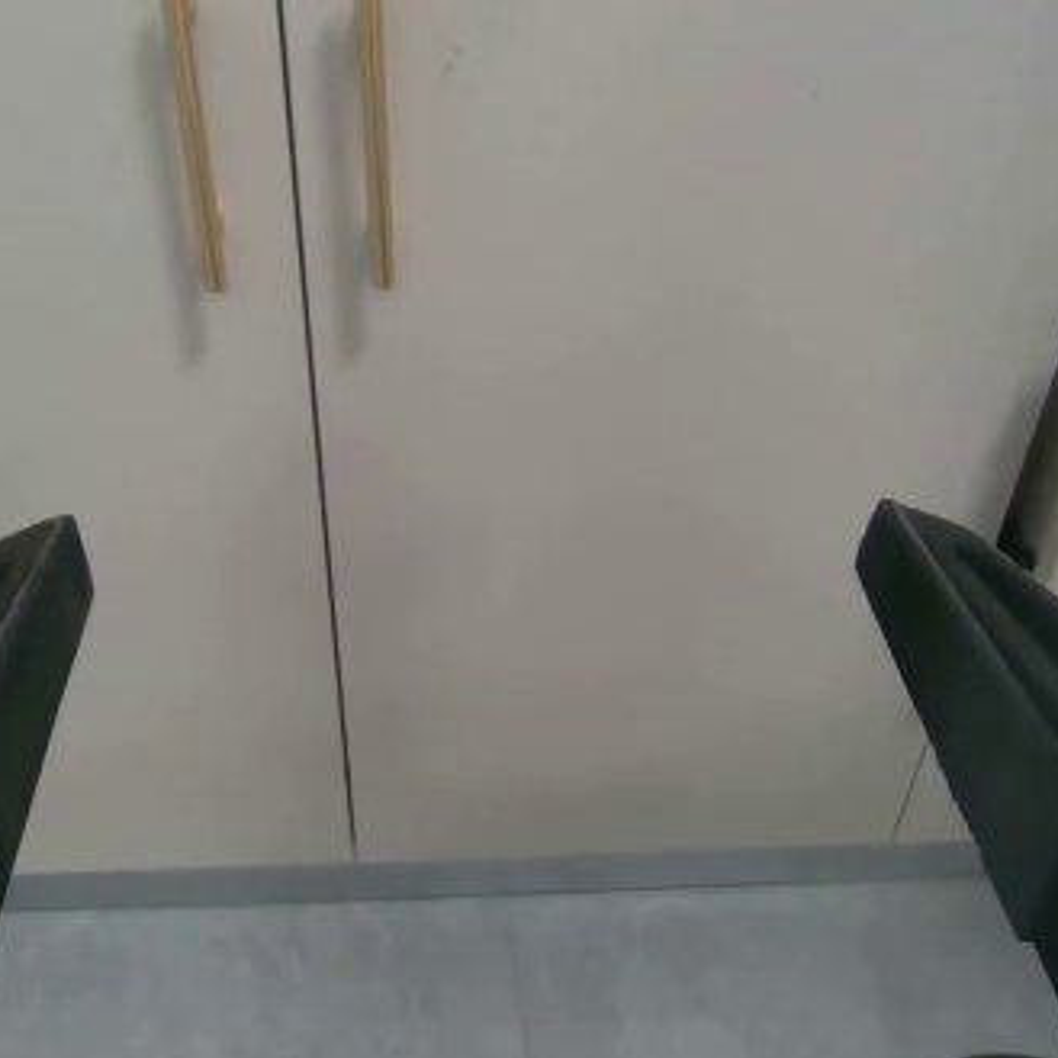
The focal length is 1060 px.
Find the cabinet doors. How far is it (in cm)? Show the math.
Position in the image: (667, 384)
Edge pixels: (326, 429), (1027, 429)
Apparent span = 1027 - 326 = 701 px
True span ~ 39.2 cm
Depth = focal length * true span / apparent span = 1060 * 39.2 / 701 = 59.3 cm
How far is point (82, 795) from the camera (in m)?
0.742
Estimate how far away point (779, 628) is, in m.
0.664
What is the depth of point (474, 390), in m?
0.564
